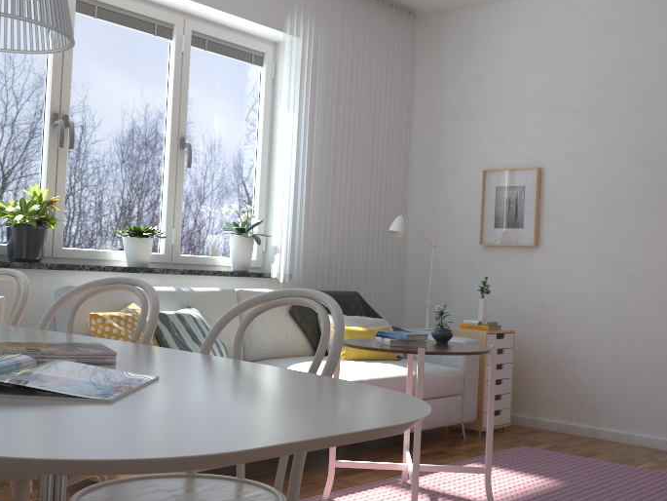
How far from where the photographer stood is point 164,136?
5.12m

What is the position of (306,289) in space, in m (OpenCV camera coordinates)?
(-0.06, 0.09, 1.88)

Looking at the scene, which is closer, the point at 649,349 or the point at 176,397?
the point at 176,397

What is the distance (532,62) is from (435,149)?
0.94 metres

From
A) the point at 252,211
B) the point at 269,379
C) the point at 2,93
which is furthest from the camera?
the point at 252,211

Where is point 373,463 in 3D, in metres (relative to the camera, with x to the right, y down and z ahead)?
(0.17, 0.89, 3.58)

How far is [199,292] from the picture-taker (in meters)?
4.59

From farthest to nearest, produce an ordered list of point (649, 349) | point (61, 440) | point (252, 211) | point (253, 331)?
point (252, 211) > point (649, 349) > point (253, 331) > point (61, 440)

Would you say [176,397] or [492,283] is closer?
[176,397]

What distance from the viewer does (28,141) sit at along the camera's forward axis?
4.50 metres

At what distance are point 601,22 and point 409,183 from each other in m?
1.78

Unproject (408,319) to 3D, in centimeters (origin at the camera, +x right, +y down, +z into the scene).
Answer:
(56, 51, 638)

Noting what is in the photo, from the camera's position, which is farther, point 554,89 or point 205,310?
point 554,89

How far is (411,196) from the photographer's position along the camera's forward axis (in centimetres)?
642

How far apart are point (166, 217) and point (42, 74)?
104cm

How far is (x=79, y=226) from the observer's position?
15.5ft

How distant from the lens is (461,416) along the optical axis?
5.00m

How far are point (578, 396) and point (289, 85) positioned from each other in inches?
106

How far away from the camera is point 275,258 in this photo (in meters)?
5.37

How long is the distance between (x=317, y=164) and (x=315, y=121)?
275mm

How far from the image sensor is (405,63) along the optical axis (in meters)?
6.24

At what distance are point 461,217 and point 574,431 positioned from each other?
5.48 ft

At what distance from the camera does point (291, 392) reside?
1323 millimetres
